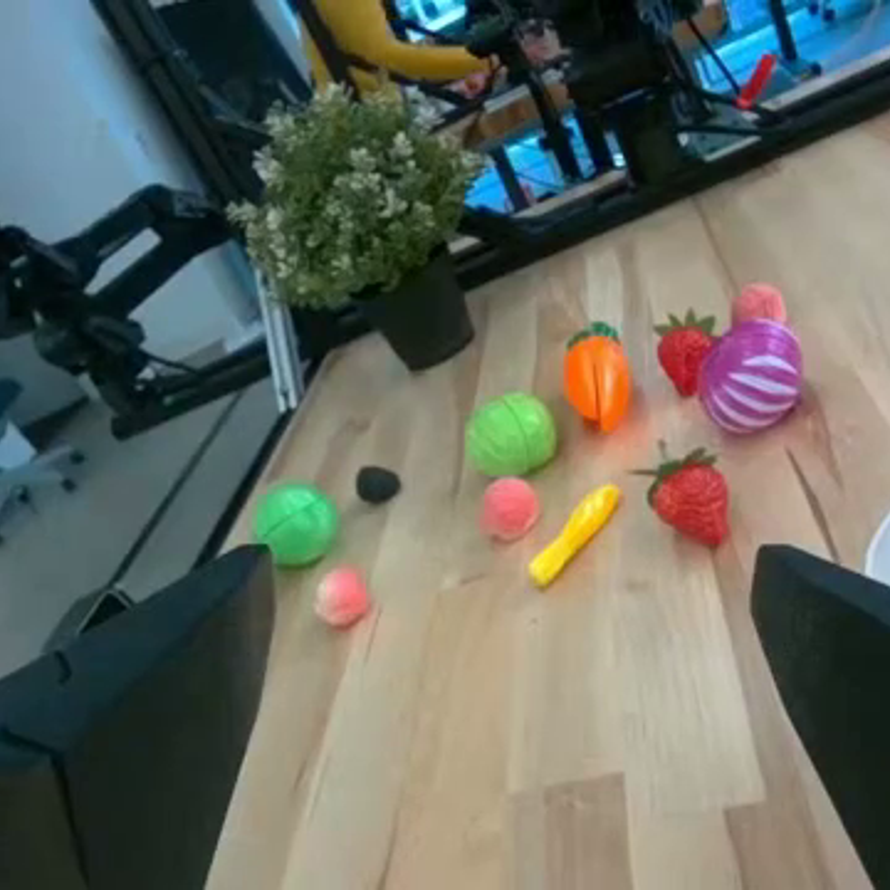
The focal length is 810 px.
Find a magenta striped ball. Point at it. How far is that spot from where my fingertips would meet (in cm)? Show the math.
Where the fingertips would meet: pixel (541, 585), depth ≈ 10.9 cm
Magenta striped ball: pixel (752, 362), depth ≈ 36.2 cm
Ahead = object depth − fingertip depth = 36.2 − 10.9 = 25.3 cm
Right of the fingertips ≈ 12.0 cm
Down from the fingertips ≈ -5.7 cm
Distance = √(ahead² + right² + down²) = √(25.3² + 12.0² + (-5.7)²) = 28.6 cm
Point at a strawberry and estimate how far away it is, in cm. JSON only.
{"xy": [688, 334], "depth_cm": 44.0}
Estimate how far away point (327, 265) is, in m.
0.545
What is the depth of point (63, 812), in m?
0.057
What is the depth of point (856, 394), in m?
0.371
